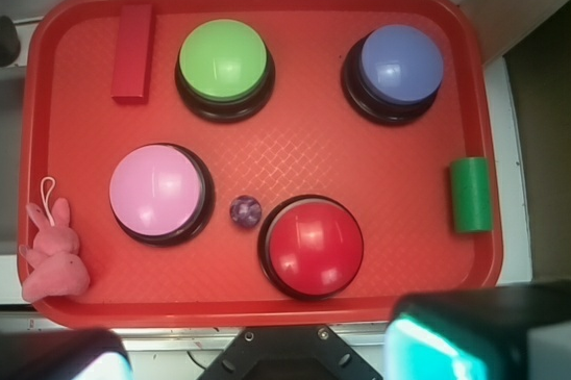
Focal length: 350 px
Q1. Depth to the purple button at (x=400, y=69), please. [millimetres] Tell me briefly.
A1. The camera is separated from the purple button at (x=400, y=69) by 269 mm.

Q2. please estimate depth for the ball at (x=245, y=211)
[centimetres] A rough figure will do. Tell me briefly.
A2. From the viewpoint of this photo, the ball at (x=245, y=211) is 27 cm away.

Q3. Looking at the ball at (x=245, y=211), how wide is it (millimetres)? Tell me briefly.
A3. The estimated width of the ball at (x=245, y=211) is 25 mm.

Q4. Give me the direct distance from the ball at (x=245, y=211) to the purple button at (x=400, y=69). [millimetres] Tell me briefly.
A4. The distance of the ball at (x=245, y=211) from the purple button at (x=400, y=69) is about 169 mm.

